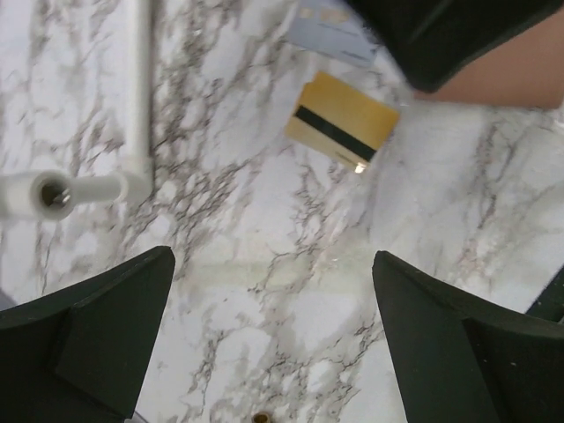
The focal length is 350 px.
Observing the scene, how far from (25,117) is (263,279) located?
0.403 meters

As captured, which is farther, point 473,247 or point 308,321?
point 308,321

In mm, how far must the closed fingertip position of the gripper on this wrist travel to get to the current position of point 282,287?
218

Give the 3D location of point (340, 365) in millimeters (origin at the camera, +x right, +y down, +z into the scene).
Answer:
(57, 151, 347)

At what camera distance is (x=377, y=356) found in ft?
1.093

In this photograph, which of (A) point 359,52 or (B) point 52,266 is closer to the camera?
(A) point 359,52

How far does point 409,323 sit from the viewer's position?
0.342ft

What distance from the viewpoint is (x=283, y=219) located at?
13.83 inches

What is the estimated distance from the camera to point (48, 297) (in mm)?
88

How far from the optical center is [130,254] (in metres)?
0.428

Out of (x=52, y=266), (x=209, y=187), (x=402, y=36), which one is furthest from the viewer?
(x=52, y=266)

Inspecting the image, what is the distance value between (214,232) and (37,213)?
170mm

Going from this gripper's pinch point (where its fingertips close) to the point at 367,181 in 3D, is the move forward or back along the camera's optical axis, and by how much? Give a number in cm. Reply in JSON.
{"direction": "forward", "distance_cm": 16.9}

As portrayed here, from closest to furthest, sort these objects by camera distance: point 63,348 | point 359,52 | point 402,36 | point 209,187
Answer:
point 63,348 < point 402,36 < point 359,52 < point 209,187

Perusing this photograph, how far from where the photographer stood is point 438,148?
0.964 ft

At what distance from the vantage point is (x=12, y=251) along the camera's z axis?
1.674 feet

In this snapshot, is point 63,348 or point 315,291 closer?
point 63,348

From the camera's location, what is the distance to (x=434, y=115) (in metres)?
0.292

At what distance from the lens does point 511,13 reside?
0.331 ft

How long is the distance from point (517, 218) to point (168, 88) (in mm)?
364

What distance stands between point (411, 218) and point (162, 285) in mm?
236

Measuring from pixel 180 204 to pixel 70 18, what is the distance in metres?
0.272

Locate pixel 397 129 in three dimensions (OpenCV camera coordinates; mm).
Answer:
(99, -76, 303)

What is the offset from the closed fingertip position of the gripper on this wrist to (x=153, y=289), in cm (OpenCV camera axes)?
(-4.3, 0.9, -2.0)

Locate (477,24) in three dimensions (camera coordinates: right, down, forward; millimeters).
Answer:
(63, -62, 111)

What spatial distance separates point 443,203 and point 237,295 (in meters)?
0.229

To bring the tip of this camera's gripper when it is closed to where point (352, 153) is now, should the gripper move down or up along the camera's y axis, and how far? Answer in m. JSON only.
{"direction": "up", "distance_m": 0.075}
